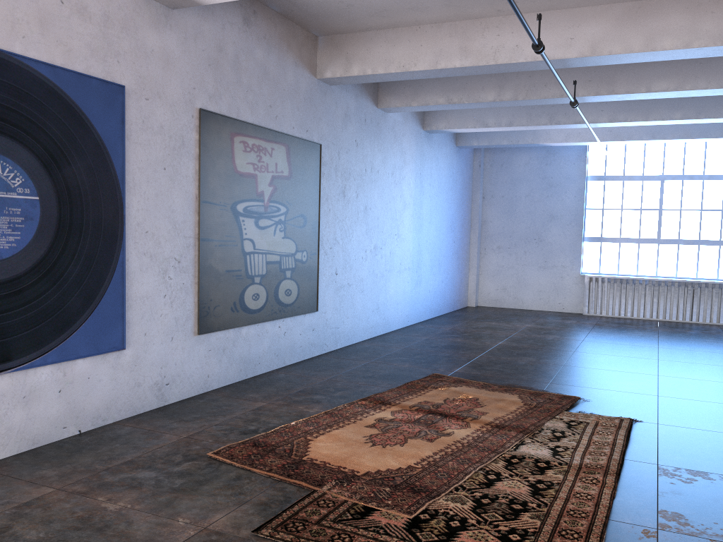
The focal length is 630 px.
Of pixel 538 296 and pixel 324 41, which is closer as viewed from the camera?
pixel 324 41

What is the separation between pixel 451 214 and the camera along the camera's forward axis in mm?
12948

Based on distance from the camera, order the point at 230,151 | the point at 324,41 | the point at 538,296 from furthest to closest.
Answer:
the point at 538,296 > the point at 324,41 > the point at 230,151

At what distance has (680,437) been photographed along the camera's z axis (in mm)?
5099

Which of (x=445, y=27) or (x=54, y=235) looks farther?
(x=445, y=27)

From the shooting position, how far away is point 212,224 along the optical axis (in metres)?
6.02

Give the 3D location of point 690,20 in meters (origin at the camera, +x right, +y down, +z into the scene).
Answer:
(2.91, -2.55, 6.03)

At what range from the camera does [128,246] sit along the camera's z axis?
5.10 metres

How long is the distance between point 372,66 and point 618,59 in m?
2.74

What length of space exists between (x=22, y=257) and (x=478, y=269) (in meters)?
11.2

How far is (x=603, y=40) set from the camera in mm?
6344

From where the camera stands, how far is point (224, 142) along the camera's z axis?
6.12m

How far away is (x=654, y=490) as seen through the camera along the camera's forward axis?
13.1ft

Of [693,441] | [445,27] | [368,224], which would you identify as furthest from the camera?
[368,224]

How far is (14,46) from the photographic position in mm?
4117

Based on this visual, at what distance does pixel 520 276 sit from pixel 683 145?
429 cm

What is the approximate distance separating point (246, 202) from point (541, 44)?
3248 mm

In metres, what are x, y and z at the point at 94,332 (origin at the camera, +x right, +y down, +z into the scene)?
(-2.26, 0.37, 4.83)

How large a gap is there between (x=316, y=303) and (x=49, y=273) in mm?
3848

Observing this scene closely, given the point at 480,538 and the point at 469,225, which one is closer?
the point at 480,538

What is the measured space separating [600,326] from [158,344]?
8.64 meters

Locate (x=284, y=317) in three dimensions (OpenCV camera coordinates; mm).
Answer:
(-1211, 380, 7285)

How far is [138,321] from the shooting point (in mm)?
5244
